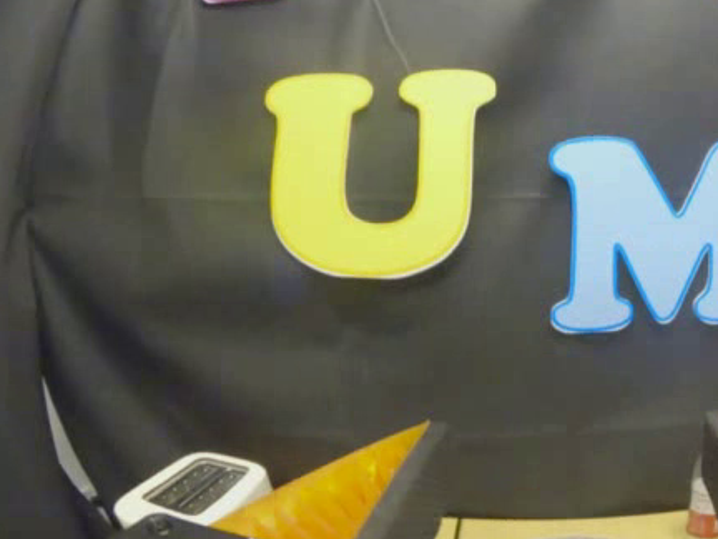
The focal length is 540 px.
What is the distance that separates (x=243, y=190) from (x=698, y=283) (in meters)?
0.713

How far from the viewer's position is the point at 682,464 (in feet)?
2.329

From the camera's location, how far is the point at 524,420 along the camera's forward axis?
76.5cm

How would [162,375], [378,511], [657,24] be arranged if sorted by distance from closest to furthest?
[378,511] < [657,24] < [162,375]

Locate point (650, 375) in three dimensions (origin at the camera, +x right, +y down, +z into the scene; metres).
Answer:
(0.421, 0.196, 0.702)

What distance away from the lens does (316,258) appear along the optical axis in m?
0.803

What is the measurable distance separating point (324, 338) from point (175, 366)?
30.4cm

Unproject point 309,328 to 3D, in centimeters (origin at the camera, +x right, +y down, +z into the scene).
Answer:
(-8.0, 10.3, 82.3)

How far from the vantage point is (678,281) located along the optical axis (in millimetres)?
668

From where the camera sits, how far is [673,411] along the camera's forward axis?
70.0 centimetres

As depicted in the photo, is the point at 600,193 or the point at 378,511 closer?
the point at 378,511

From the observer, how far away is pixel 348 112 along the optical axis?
760mm

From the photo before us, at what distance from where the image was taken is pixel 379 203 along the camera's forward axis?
77.7 centimetres

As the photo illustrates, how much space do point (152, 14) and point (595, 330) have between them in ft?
3.231

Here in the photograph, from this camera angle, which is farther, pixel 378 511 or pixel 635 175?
pixel 635 175

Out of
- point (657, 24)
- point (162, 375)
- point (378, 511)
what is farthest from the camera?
point (162, 375)

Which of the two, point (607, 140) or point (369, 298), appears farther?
point (369, 298)

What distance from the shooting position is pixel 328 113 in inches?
30.22

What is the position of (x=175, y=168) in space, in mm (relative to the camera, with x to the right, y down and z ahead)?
(-319, -170, 847)

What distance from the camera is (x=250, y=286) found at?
2.750ft

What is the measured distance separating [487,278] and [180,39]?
0.696 metres

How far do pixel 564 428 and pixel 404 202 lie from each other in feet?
1.510

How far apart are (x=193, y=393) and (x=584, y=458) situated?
66.2cm
